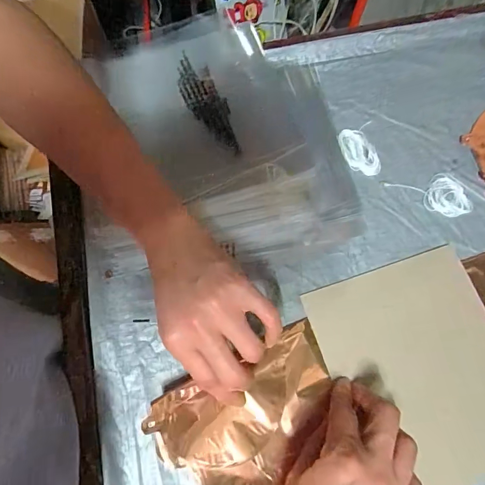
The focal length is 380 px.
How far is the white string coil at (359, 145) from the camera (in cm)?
42.4
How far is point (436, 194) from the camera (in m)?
0.41
